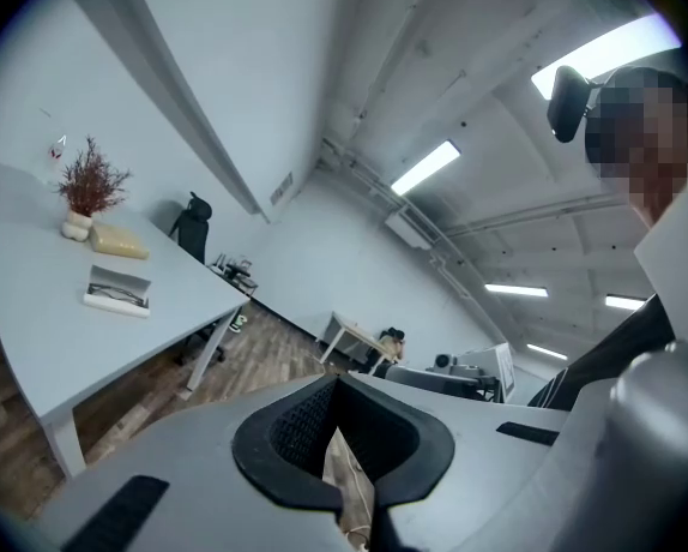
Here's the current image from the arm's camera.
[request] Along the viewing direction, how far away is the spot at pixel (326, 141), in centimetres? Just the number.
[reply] 261.0
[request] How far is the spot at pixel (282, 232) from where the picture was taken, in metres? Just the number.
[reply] 3.252
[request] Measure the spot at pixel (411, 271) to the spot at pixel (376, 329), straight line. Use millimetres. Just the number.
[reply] 1452
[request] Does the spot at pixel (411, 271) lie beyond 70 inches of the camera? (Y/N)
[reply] Y
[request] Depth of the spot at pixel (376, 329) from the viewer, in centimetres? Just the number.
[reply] 371.8
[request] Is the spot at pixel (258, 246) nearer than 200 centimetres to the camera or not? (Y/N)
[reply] N
